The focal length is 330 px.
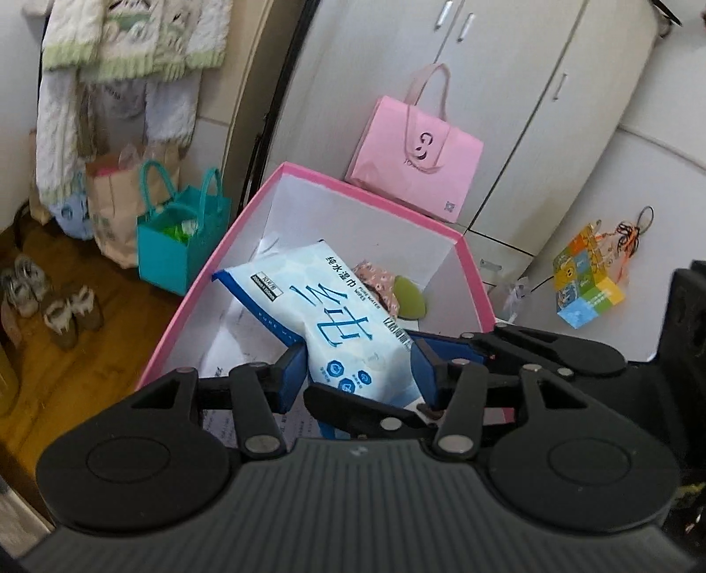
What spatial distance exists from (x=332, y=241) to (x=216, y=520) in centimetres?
32.4

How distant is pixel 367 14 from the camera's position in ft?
2.21

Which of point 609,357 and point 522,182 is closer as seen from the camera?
point 609,357

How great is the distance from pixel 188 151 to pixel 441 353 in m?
1.16

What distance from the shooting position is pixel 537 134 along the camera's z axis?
86.6 centimetres

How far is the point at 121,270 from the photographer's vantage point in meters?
1.00

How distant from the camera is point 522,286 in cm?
117.0

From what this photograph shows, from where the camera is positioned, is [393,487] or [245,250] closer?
[393,487]

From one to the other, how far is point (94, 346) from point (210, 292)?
0.95 m

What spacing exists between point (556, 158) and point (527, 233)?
0.31 metres

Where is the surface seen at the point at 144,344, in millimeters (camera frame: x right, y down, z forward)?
(-660, 227, 855)

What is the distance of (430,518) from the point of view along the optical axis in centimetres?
4.0

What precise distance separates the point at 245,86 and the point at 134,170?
43.8 centimetres

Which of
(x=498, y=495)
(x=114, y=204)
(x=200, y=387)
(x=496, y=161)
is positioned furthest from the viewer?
(x=496, y=161)

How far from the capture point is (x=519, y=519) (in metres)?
0.04

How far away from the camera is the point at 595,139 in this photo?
851mm

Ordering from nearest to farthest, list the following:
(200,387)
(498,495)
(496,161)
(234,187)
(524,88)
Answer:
(498,495), (200,387), (524,88), (496,161), (234,187)

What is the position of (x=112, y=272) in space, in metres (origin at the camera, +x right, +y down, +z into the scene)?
(-0.899, 0.002, 0.971)

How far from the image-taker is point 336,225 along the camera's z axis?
34.1cm

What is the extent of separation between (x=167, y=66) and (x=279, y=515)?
928 mm

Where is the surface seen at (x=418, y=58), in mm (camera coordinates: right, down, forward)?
(166, -581, 748)

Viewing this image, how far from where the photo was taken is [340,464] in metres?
0.05

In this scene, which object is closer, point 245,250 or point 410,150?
point 245,250
